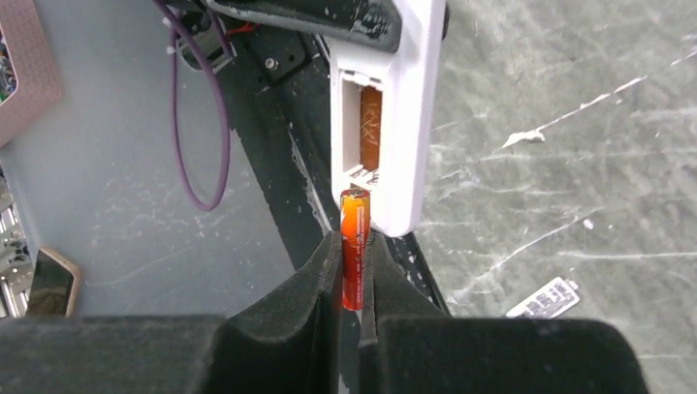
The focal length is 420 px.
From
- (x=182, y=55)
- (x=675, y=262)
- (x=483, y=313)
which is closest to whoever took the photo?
(x=675, y=262)

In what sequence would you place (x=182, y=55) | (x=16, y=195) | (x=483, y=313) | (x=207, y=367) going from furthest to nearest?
(x=16, y=195) > (x=182, y=55) > (x=483, y=313) > (x=207, y=367)

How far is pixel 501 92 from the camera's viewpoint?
1.118ft

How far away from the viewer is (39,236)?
0.595 metres

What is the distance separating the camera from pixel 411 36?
147 mm

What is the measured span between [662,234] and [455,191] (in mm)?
158

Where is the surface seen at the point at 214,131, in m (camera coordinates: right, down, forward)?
(-0.143, -0.071, 0.457)

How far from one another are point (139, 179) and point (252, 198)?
16.4cm

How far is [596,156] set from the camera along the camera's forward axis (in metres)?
0.314

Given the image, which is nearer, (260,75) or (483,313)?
(483,313)

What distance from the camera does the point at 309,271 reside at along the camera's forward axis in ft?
0.338

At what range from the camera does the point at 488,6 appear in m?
0.341

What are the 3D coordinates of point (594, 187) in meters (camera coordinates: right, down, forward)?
(0.192, -0.008, 0.315)

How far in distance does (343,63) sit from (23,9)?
59.8 cm

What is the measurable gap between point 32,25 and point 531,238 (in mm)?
652

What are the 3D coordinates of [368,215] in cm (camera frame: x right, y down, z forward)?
(0.7, 0.6, 14.3)

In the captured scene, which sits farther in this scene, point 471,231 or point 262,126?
point 262,126

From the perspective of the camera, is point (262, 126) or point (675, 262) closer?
point (675, 262)

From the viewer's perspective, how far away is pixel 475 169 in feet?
1.156

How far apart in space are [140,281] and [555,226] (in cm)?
46.1

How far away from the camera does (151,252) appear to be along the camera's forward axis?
505 millimetres

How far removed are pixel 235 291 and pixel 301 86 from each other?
22.7 cm

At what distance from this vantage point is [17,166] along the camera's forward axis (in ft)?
1.994
